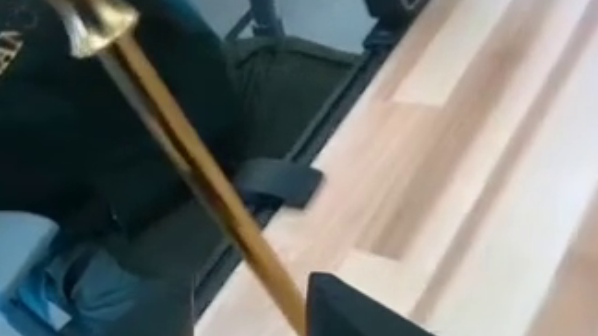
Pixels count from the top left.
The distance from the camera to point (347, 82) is 15.2 in.
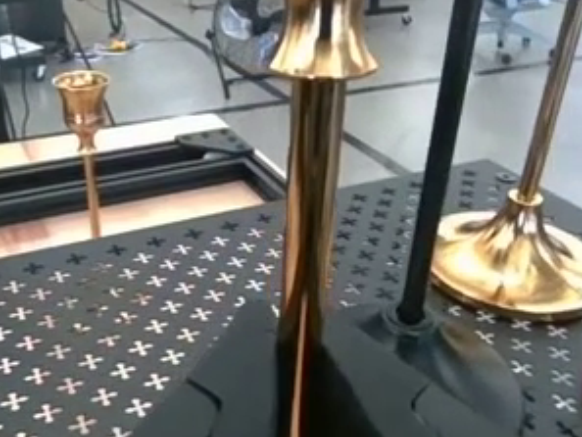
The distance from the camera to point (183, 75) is 127.9 in.
